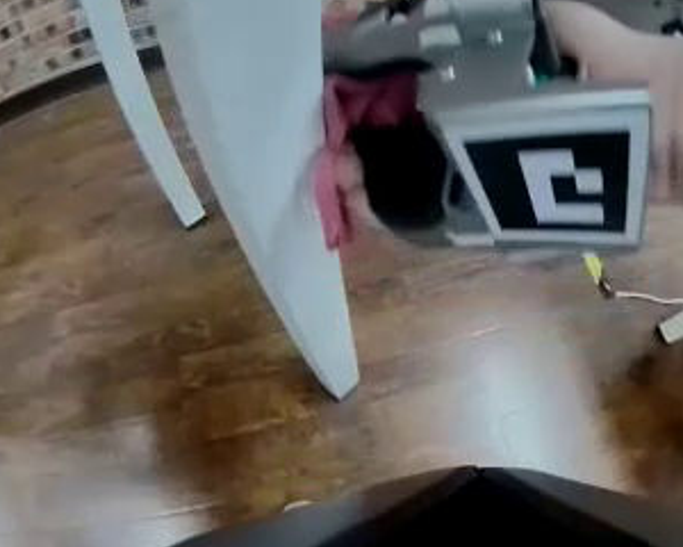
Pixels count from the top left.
Q1. Quick sanity check: the leg @ [251, 28] more than 0.2m out from the camera?
A1. No.

Q2. From where this photo was taken, how far away is the surface at [438, 336] in m?
A2. About 0.638m.

Q3. If I'm looking through this camera, how far away is the surface at [258, 178] in m?
A3. About 0.176m.

Q4. Please compute the straight-line distance between the surface at [659, 92] and the leg @ [251, 28]. Use m.
A4. About 0.146m.

Q5. What distance separates the surface at [656, 322] from the camera in m?
A5. About 0.590m.

Q6. What's the z-distance of the surface at [659, 92] from the camera in m?
A6. About 0.077m.

Q7. Could you figure out which of the surface at [624, 484] and the surface at [276, 235] is farther away?
A7. The surface at [624, 484].

